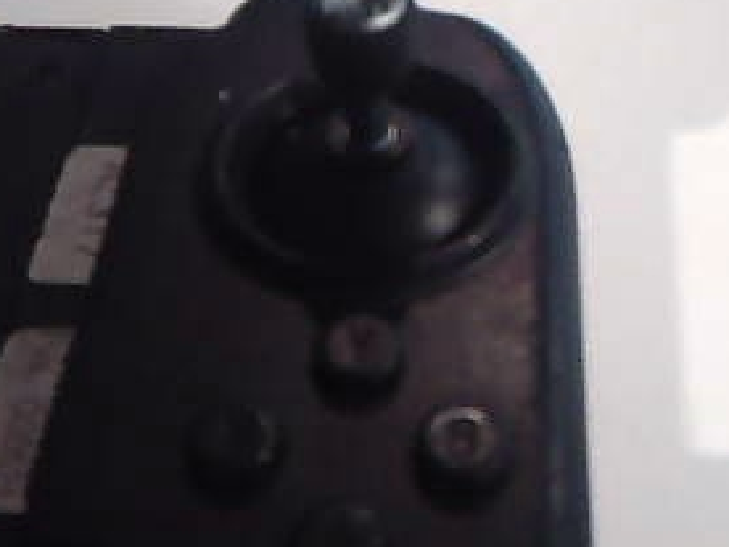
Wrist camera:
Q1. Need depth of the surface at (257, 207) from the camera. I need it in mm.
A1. About 103 mm.

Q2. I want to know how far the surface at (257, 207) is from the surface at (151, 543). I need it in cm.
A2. That's roughly 3.1 cm.

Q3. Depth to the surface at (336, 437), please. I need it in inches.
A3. Maybe 3.5 in.

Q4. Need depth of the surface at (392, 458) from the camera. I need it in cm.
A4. I'd estimate 8.8 cm.

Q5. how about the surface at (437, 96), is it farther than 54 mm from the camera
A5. yes

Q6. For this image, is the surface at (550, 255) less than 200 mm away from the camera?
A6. yes

